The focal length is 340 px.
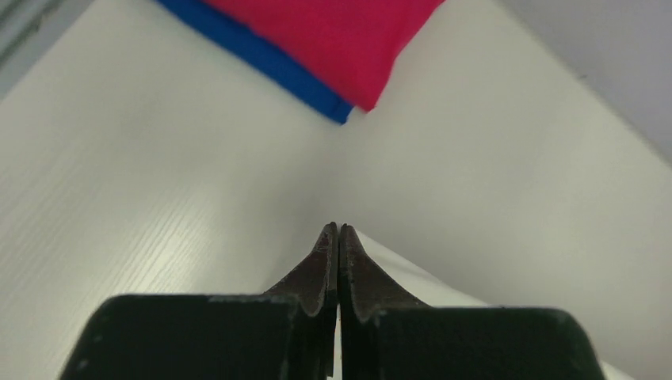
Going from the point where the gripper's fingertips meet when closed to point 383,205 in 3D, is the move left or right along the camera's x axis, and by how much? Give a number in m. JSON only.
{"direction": "right", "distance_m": 0.045}

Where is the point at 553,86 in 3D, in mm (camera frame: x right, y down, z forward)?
(282, -142, 452)

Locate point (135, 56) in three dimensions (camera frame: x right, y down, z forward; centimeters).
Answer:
(-18.1, -12.0, 29.7)

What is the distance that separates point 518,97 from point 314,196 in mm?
295

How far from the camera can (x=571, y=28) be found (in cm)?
42.9

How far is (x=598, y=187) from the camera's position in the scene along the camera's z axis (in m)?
0.46

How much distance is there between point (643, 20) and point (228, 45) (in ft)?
1.49

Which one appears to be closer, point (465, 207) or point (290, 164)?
point (290, 164)

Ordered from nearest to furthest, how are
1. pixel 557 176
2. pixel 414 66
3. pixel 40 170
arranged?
1. pixel 40 170
2. pixel 414 66
3. pixel 557 176

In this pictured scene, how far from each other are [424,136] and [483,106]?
9.5 cm

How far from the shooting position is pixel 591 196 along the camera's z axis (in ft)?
1.49

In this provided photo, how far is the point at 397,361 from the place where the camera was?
0.03 meters

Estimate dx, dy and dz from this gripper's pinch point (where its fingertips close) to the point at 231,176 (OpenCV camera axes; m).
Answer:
(-0.101, -0.032, 0.164)

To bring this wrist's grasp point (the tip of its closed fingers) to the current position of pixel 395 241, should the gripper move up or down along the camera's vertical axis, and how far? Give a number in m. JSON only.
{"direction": "down", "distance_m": 0.034}

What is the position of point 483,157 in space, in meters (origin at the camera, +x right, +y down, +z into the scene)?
(0.168, -0.042, 0.404)

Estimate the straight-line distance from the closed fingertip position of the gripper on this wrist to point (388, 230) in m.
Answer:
0.21

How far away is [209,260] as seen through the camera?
0.30 metres

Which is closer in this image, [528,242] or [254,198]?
[254,198]

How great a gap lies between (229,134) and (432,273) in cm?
25.2

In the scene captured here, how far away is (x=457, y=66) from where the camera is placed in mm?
404

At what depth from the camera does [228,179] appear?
313mm

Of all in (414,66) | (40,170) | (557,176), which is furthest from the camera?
(557,176)

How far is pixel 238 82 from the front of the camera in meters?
0.32

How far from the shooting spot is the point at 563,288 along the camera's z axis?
42.5 centimetres

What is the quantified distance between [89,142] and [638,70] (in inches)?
24.40

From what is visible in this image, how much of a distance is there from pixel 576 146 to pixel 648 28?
0.15 metres

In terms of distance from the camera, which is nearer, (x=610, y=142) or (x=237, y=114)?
(x=237, y=114)
